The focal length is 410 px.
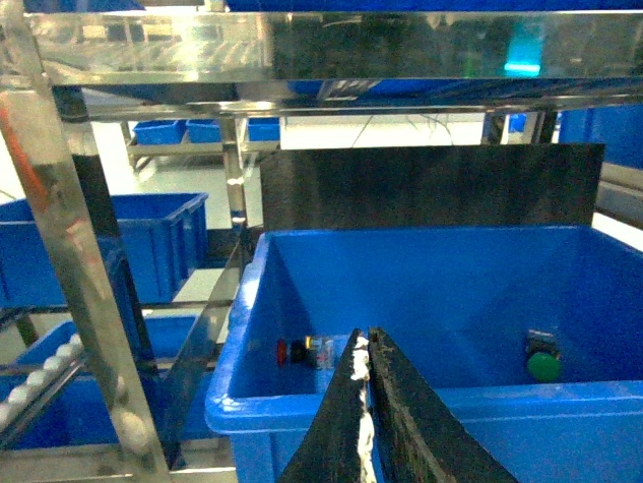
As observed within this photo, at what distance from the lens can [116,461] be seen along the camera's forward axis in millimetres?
419

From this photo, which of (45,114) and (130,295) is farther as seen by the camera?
(130,295)

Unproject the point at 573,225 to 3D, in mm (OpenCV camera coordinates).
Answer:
(364, -24, 582)

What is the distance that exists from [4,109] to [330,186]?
0.376 meters

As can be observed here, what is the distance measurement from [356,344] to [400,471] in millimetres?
30

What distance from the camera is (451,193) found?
570 millimetres

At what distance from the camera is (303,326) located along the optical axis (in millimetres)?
604

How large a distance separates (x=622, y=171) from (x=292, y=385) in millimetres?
721

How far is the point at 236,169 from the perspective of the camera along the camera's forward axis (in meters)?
0.983

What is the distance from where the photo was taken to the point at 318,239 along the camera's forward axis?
563mm

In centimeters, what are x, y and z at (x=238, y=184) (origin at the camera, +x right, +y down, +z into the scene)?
(-20.1, -13.8, 99.6)

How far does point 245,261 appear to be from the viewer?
3.386 ft

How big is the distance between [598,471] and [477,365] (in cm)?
24.8

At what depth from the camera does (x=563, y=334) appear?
0.599 meters

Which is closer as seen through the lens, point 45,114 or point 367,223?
point 45,114

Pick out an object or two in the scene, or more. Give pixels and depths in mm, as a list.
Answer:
- red button (282,352): 537 mm
- green button (543,359): 502 mm

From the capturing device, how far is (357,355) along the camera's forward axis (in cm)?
8.8

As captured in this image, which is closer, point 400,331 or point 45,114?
point 45,114
